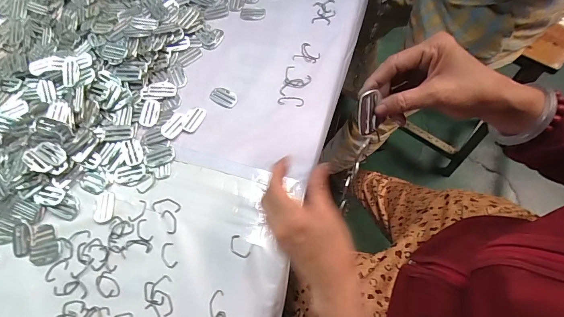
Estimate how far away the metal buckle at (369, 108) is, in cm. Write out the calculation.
Edge pixels: (370, 90), (365, 135)
Real size ≈ 4.5 cm
Size in pixels = √((370 - 365)² + (135 - 90)²) = 45 px
Focal length ≈ 320 px
Depth = focal length × real size / size in pixels = 320 × 4.5 / 45 = 32.0 cm
